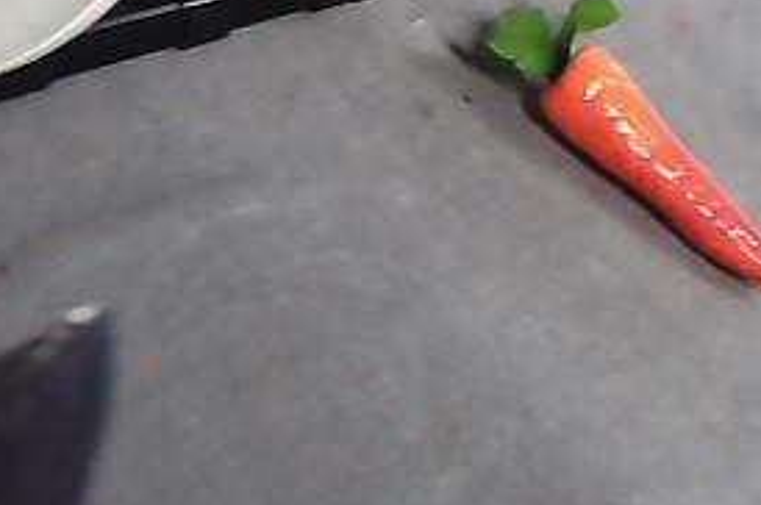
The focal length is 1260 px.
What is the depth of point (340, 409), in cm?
43.5
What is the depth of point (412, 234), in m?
0.50
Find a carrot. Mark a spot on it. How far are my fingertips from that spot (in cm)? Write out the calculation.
Where the fingertips would meet: pixel (535, 345), depth ≈ 13.3 cm
Carrot: pixel (592, 101), depth ≈ 55.6 cm
Forward = object depth − fingertip depth = 55.6 − 13.3 = 42.3 cm
Right of the fingertips ≈ 2.5 cm
Down from the fingertips ≈ -2.2 cm
Straight-line distance = √(forward² + right² + down²) = √(42.3² + 2.5² + (-2.2)²) = 42.4 cm
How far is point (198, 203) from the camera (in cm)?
46.8
